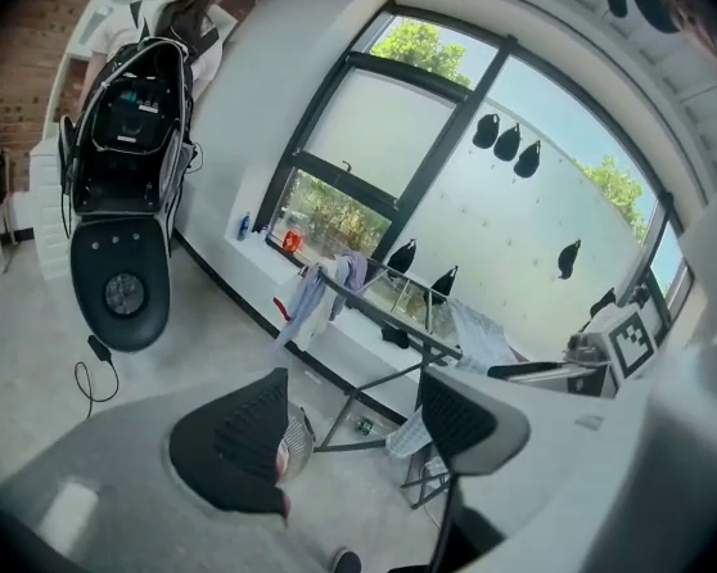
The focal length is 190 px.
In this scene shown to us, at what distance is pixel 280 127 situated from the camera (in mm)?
969

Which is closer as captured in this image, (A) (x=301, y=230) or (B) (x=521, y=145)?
(B) (x=521, y=145)

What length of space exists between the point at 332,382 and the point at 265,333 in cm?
55.4

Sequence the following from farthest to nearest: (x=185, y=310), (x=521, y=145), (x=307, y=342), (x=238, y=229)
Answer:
(x=238, y=229) → (x=185, y=310) → (x=521, y=145) → (x=307, y=342)

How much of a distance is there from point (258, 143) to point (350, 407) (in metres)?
1.653

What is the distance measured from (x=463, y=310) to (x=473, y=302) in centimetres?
51.1

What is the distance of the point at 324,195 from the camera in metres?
1.259

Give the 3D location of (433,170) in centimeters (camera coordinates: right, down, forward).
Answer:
(41.0, -63.2, 91.4)

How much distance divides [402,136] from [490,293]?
1.110 meters

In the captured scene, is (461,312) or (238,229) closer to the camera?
(461,312)

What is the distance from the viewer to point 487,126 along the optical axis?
31.03 inches

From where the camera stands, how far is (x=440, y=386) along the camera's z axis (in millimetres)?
90

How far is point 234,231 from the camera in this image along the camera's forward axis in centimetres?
121.0

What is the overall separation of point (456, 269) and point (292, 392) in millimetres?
1215

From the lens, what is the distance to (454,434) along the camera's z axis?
0.075 metres

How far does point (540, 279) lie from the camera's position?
3.147ft

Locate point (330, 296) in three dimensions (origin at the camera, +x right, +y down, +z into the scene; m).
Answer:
(-0.091, 0.032, 0.632)

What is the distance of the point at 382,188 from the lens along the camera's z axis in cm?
108.4

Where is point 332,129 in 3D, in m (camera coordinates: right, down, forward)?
(-0.179, -1.048, 1.063)

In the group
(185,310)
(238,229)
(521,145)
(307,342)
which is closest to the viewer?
(307,342)

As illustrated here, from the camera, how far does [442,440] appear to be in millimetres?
82

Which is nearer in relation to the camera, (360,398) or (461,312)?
(461,312)

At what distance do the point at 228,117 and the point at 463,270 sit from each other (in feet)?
6.264
